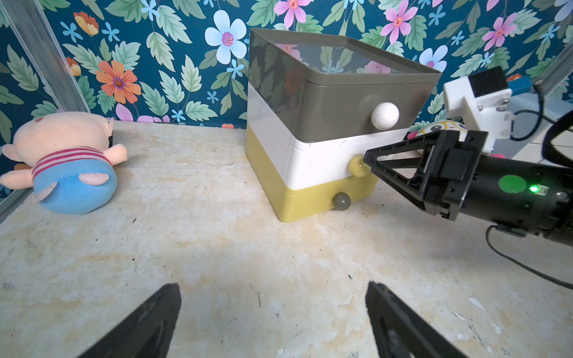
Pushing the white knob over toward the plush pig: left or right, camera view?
left
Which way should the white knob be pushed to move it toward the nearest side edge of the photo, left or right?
right
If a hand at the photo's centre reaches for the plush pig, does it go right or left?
left
